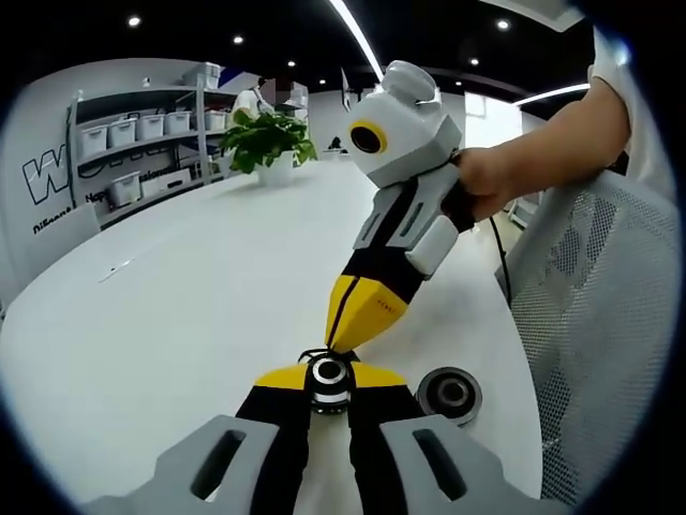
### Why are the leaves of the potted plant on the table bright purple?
The leaves of the potted plant are not purple; they are green.

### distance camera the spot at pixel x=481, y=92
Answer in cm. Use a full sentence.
As far as I can tell, the spot at pixel x=481, y=92 is 332.5 centimetres from the camera.

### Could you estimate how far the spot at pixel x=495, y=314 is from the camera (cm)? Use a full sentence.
From the viewpoint of this photo, the spot at pixel x=495, y=314 is 17.7 centimetres away.

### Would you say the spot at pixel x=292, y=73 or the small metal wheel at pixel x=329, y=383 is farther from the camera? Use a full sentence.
When the spot at pixel x=292, y=73 and the small metal wheel at pixel x=329, y=383 are compared by camera distance, the farther is the spot at pixel x=292, y=73.

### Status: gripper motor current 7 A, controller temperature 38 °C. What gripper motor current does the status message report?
7 A

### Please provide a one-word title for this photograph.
Grippers

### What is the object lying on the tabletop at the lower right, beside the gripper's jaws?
It is a dark, round, ring-shaped part with a hole in its centre, resembling a bearing.

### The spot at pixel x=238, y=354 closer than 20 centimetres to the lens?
yes

